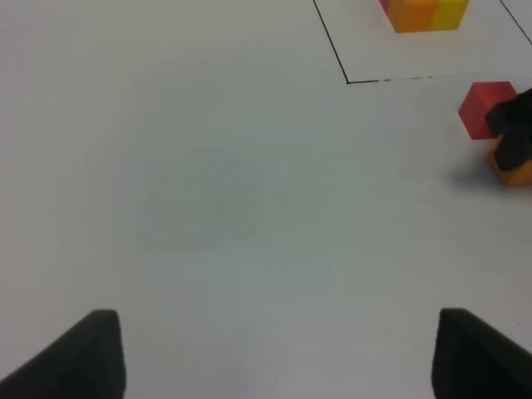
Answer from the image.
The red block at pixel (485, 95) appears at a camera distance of forty-eight centimetres.
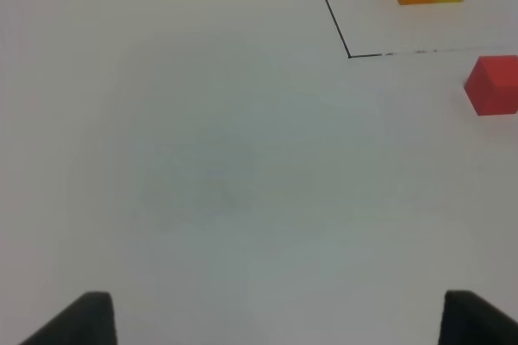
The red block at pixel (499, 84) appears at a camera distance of forty-seven centimetres.
